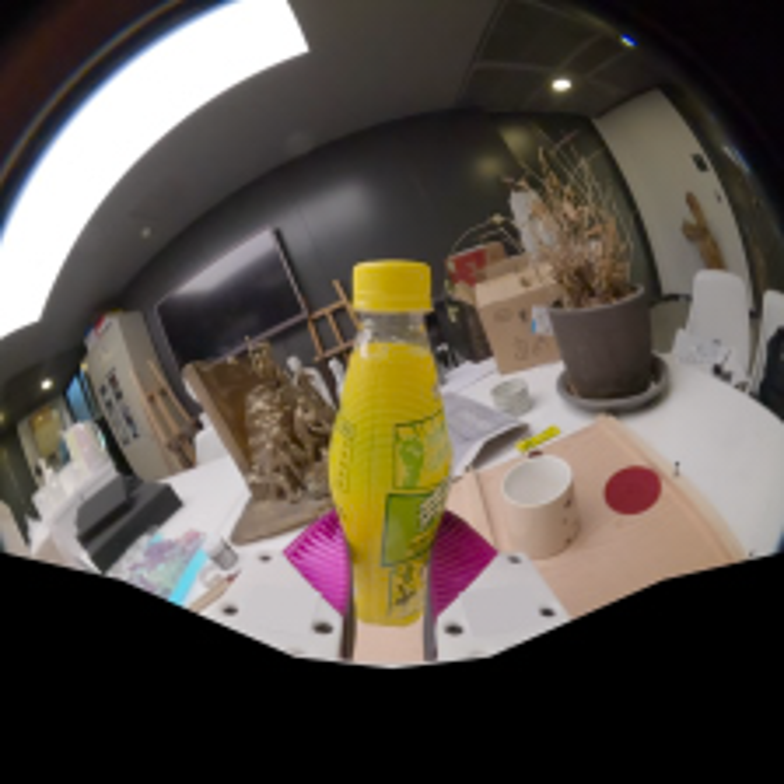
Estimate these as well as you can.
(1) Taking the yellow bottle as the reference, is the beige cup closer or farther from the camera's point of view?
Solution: Farther.
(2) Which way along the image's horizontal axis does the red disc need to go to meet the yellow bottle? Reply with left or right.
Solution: Left.
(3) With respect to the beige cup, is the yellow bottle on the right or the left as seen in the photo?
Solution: Left.
